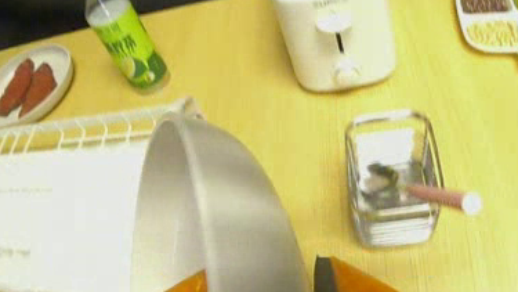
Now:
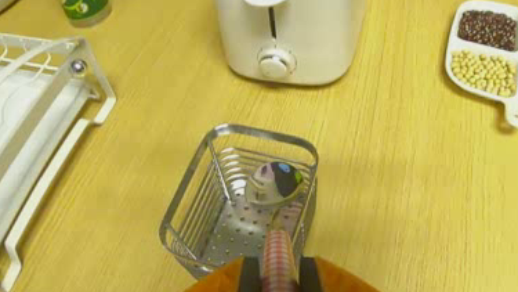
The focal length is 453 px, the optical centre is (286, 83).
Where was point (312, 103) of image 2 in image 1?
[380, 95]
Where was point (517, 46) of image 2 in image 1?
[510, 7]
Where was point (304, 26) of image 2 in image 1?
[365, 37]
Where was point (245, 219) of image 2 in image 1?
[383, 188]
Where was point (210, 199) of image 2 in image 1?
[355, 189]
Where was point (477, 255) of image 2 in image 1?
out of view
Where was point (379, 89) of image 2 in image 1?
[428, 70]
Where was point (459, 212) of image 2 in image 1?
out of view
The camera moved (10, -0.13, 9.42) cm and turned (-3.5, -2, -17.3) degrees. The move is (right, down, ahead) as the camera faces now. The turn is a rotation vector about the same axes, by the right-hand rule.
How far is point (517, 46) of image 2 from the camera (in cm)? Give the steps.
Same point in image 1: (510, 7)
Lens distortion: too large to triangulate
Depth ~ 40.4 cm
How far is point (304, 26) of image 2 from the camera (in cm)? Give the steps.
Same point in image 1: (365, 37)
Lens distortion: too large to triangulate
Depth ~ 36.2 cm
